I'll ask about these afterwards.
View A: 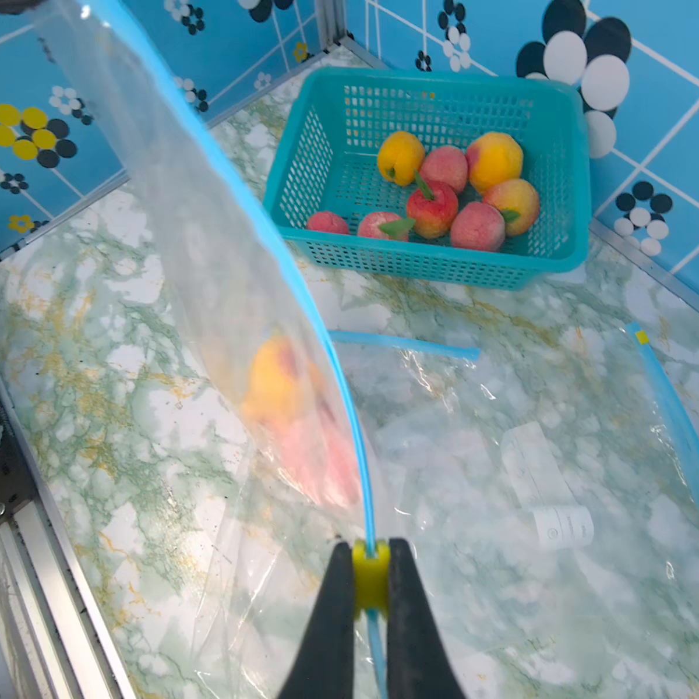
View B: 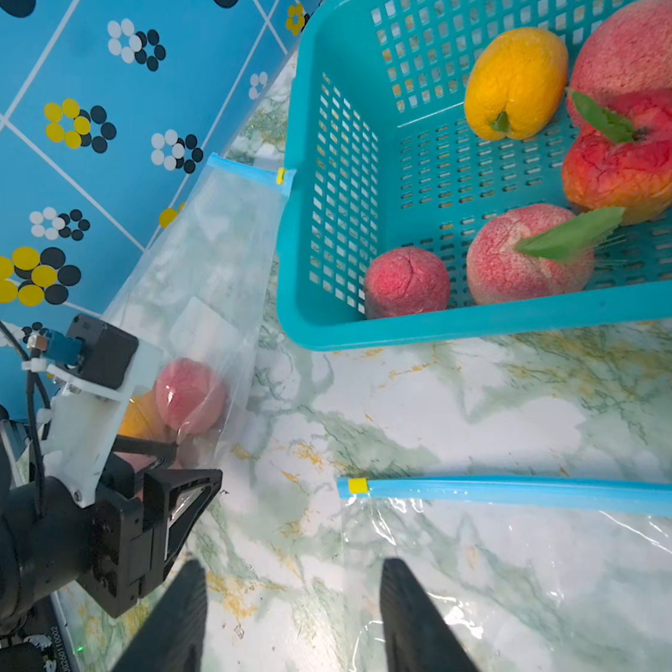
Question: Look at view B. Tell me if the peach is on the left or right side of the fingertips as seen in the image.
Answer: Right

